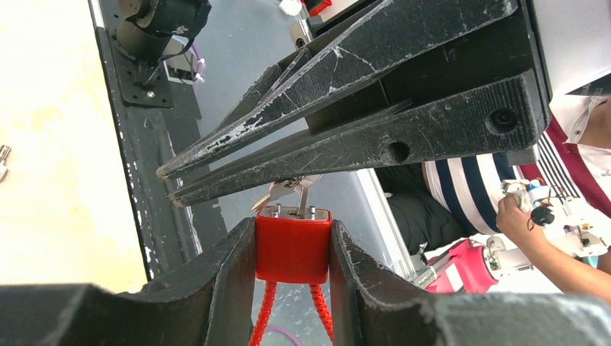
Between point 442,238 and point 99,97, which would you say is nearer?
point 99,97

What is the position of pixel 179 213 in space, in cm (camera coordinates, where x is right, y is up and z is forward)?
(-17.3, -4.9, 40.7)

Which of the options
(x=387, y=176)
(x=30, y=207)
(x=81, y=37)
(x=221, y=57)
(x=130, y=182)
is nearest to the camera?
(x=30, y=207)

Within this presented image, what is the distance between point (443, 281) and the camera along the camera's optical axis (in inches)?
31.80

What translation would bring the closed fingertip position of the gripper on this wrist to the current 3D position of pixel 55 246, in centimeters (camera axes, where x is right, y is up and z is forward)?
(-24.9, -4.7, 16.0)

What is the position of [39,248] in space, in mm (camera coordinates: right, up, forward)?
(-265, -71, 299)

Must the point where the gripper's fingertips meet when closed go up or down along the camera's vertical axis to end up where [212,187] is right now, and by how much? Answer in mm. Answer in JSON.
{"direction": "up", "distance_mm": 20}

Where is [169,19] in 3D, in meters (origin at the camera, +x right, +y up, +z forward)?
(-0.175, 0.195, 0.381)

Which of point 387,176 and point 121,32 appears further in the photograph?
point 387,176

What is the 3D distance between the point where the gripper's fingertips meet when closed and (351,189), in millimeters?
579

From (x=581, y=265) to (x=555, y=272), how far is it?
0.051 metres

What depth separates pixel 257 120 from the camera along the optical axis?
10.4 cm

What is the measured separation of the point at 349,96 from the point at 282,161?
0.034 m

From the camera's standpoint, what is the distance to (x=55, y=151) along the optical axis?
0.342 m

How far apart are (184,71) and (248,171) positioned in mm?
475

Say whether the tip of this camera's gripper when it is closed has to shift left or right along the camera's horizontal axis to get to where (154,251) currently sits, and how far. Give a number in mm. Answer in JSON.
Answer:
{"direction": "left", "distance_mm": 178}

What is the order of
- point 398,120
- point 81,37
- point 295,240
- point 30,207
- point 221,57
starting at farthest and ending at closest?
point 221,57 > point 81,37 > point 30,207 > point 295,240 > point 398,120

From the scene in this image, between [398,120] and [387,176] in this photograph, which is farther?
[387,176]

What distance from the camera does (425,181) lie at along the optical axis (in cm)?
105.8

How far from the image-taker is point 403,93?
0.106m

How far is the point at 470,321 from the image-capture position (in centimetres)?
3.2

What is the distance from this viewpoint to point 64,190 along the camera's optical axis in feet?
1.091

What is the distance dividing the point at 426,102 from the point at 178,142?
1.360ft

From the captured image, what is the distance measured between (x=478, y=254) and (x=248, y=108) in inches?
36.15

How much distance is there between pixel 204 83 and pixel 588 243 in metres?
0.908

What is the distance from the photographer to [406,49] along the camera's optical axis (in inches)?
3.63

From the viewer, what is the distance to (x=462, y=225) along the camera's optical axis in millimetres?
992
